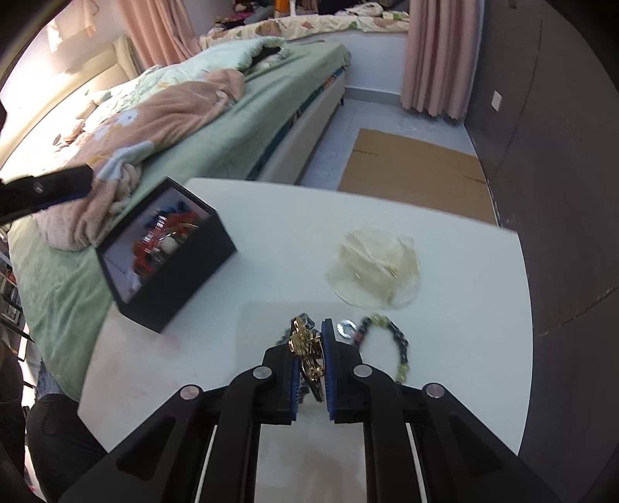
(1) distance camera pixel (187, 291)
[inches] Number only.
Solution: 7.7
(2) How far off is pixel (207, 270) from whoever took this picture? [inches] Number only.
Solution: 8.0
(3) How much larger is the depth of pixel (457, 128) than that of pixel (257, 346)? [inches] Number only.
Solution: 37.5
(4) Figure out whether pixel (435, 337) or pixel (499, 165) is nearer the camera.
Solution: pixel (435, 337)
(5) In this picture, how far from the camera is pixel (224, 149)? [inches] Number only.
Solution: 14.8
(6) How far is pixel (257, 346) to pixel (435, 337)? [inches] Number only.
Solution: 5.7
